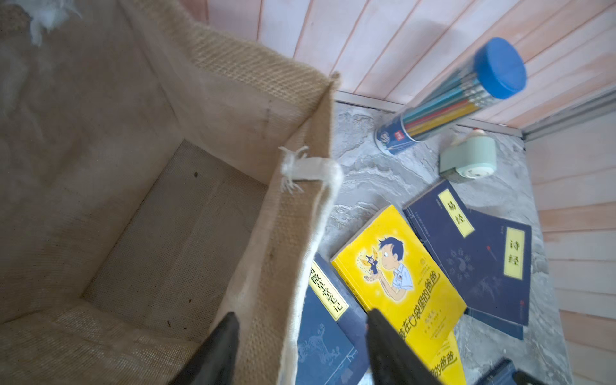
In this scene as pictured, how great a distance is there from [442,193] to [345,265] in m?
0.26

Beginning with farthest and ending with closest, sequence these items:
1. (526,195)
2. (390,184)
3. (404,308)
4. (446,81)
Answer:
(526,195), (390,184), (404,308), (446,81)

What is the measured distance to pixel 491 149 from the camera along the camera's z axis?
391 mm

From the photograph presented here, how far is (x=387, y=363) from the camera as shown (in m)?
0.07

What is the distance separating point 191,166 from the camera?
297 mm

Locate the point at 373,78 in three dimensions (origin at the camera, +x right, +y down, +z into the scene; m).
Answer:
(0.138, -0.215, 0.419)

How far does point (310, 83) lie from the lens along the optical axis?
12.9 centimetres

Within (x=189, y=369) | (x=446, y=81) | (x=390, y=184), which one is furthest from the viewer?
(x=390, y=184)

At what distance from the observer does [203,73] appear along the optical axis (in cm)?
13.9

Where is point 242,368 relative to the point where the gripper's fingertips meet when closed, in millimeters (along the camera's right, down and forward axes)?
(-30, 30, 12)

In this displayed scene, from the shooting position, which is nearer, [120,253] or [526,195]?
[120,253]

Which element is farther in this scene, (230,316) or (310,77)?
(310,77)

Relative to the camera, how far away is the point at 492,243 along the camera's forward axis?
432 millimetres

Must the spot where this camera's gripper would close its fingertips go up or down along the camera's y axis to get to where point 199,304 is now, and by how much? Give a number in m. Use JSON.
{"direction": "down", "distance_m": 0.076}

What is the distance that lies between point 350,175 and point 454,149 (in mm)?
225

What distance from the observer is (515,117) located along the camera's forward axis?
0.54m

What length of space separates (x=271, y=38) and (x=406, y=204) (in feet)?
1.19

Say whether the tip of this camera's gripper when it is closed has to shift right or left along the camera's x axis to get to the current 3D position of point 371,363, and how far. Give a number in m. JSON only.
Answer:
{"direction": "right", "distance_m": 0.028}

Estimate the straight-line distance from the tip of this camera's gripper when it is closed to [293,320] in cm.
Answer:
1.2

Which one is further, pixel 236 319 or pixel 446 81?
pixel 446 81

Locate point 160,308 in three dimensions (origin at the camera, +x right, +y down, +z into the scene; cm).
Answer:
(-17.0, 12.5, 25.8)

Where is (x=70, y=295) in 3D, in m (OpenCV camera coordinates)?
(-0.244, 0.097, 0.225)

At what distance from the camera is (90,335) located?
0.661ft

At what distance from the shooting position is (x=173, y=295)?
10.45 inches

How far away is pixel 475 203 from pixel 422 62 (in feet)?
1.01

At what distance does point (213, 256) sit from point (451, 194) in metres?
0.46

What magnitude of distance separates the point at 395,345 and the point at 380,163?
387 mm
